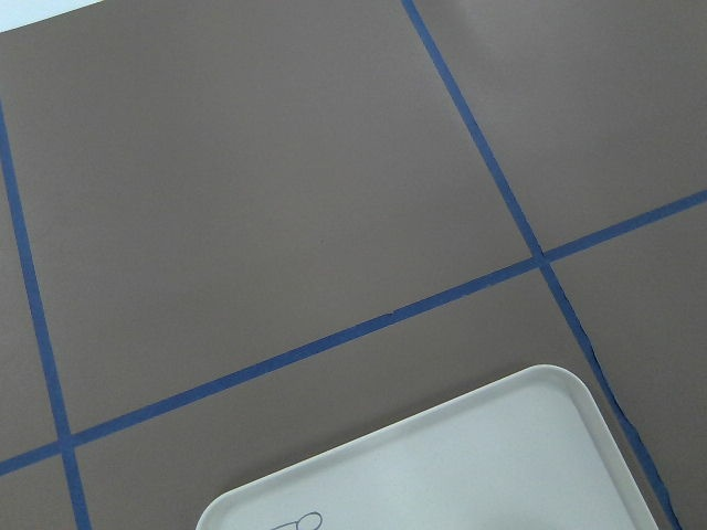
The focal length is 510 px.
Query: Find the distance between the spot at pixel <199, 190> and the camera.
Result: Around 17.6 in.
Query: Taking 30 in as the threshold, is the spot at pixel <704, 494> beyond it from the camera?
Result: Nope.
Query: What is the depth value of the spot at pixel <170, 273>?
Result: 16.7 in.
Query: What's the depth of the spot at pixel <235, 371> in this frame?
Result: Roughly 15.8 in from the viewpoint.
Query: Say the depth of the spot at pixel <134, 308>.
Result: It's 16.4 in away.
